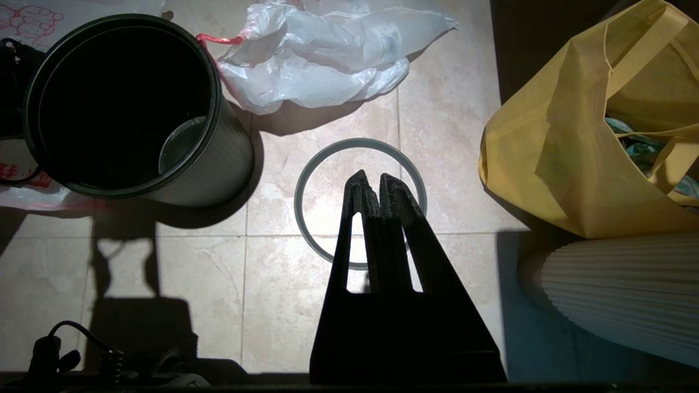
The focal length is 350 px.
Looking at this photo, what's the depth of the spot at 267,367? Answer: 0.645 m
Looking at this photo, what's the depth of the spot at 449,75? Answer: 0.745 m
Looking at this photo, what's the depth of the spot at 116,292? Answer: 0.676 m
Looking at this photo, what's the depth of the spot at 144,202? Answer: 0.705 m
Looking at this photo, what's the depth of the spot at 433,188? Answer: 0.702 m
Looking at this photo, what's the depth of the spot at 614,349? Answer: 0.638 m
